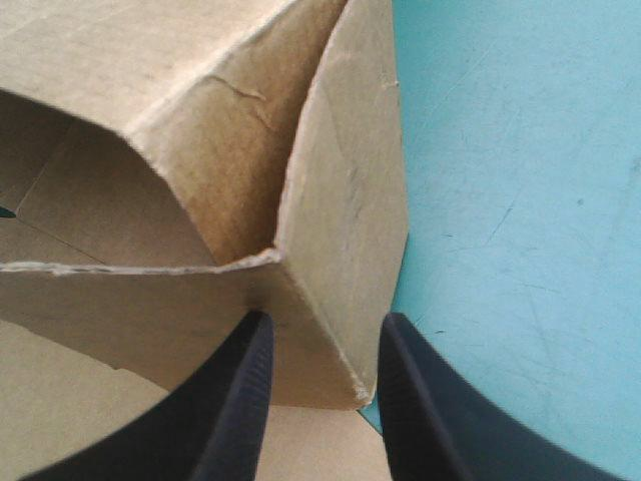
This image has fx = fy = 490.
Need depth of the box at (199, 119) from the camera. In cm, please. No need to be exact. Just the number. 11
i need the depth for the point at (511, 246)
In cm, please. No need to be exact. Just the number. 28
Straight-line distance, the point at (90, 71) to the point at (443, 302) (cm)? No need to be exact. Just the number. 22
